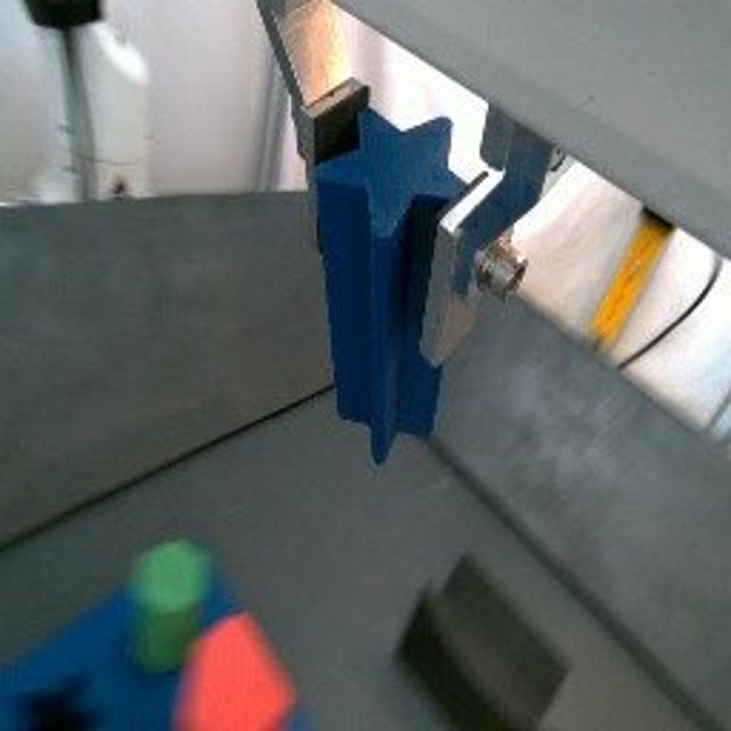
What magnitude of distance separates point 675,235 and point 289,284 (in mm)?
518

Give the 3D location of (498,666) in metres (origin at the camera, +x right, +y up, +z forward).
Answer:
(0.133, -0.210, 0.417)

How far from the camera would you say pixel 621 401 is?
55.8 cm

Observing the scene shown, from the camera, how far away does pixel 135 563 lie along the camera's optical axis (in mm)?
388

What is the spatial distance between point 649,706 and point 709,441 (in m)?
0.238

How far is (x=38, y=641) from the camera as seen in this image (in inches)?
12.92

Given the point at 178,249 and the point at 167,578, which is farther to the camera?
the point at 178,249

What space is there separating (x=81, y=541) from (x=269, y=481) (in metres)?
0.181

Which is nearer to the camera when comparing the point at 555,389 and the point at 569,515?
the point at 569,515

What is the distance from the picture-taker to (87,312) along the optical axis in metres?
0.415

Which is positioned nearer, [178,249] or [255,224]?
[178,249]

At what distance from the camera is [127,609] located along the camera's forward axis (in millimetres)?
312

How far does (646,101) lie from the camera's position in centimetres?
6.3

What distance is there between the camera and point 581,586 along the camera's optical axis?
1.681 feet

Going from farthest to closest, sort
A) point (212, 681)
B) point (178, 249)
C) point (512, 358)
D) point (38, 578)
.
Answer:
point (512, 358)
point (178, 249)
point (38, 578)
point (212, 681)

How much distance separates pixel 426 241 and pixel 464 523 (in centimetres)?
45.8

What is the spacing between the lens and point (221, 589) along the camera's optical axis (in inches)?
13.40

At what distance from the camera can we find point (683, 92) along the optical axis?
60 millimetres

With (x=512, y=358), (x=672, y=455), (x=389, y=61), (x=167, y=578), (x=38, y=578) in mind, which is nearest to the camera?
(x=167, y=578)

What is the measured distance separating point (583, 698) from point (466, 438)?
25.1 cm

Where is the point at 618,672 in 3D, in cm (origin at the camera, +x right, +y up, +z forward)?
(27.2, -23.7, 46.1)

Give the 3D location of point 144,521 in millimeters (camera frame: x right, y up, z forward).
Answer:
(-199, -107, 416)

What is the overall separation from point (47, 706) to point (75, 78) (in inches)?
18.55
